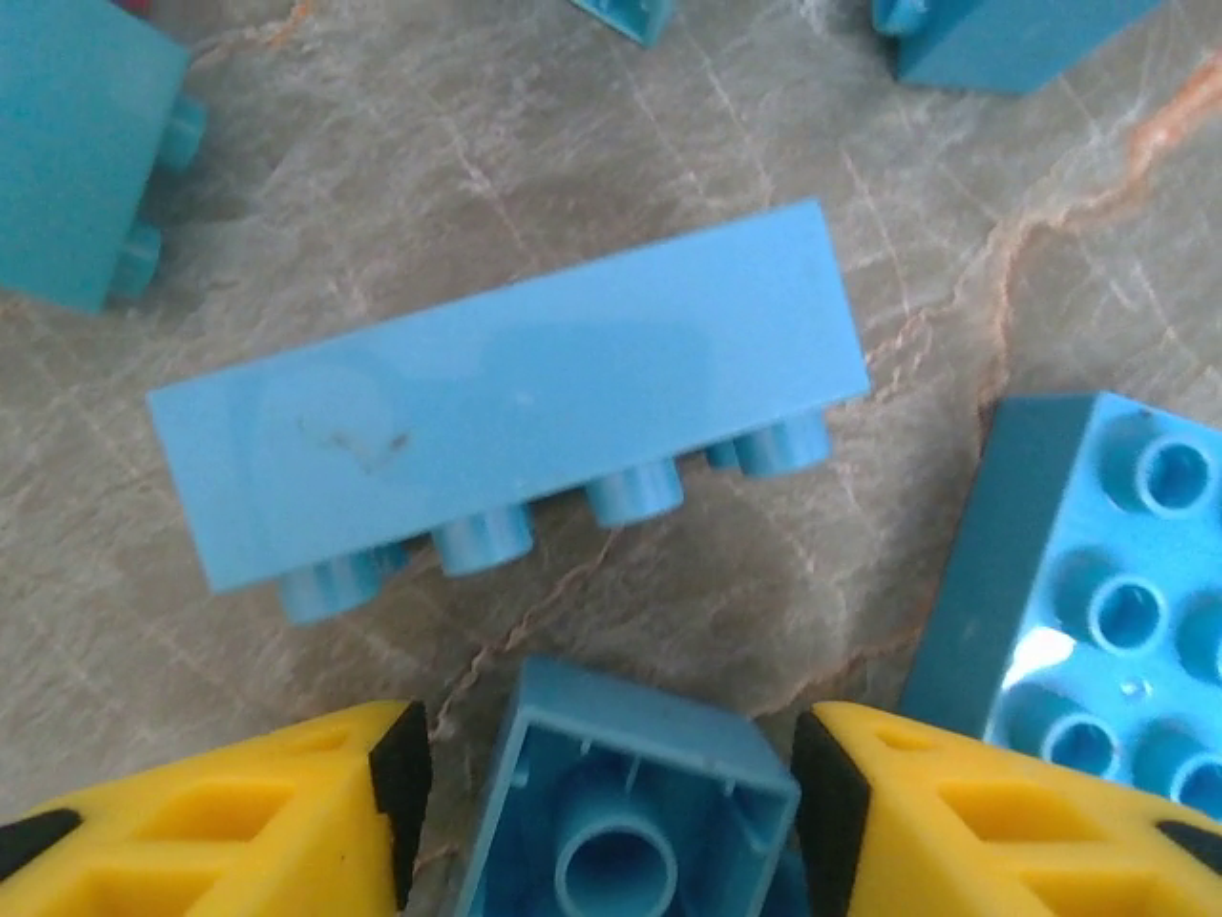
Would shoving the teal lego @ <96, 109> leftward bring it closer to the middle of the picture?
No
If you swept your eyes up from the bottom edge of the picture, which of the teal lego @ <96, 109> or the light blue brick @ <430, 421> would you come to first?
The light blue brick
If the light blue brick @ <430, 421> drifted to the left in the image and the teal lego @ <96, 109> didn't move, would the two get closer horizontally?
Yes
